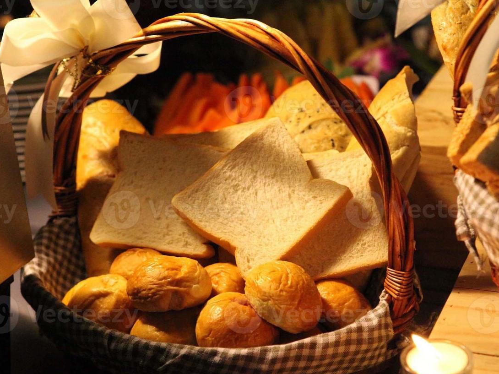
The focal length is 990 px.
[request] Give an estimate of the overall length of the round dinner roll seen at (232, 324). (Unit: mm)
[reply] 60 mm.
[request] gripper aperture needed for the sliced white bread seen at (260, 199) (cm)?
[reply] 10.5 cm.
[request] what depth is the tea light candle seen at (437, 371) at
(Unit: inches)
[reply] 24.6 in.
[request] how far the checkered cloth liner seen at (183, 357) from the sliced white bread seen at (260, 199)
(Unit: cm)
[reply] 18.4 cm.
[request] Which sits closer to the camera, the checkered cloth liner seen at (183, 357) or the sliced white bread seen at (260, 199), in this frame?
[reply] The checkered cloth liner.
